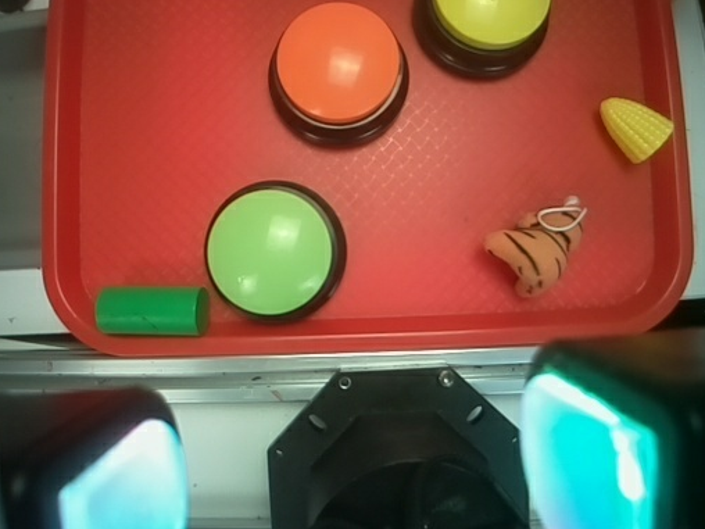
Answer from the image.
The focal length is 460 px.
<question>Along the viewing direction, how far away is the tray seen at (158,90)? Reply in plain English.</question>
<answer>I'd say 29.0 centimeters.</answer>
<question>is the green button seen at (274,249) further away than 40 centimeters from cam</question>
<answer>no</answer>
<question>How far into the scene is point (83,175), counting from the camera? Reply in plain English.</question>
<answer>Around 29.0 centimeters.</answer>
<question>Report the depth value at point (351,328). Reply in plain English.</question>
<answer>28.4 centimeters.</answer>
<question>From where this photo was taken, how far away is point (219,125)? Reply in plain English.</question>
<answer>Close to 29.0 centimeters.</answer>
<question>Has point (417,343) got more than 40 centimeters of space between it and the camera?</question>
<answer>no</answer>
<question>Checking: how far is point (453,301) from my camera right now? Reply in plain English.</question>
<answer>Maybe 28.9 centimeters.</answer>
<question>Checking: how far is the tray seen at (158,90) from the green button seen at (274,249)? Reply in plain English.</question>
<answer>approx 13.8 centimeters</answer>
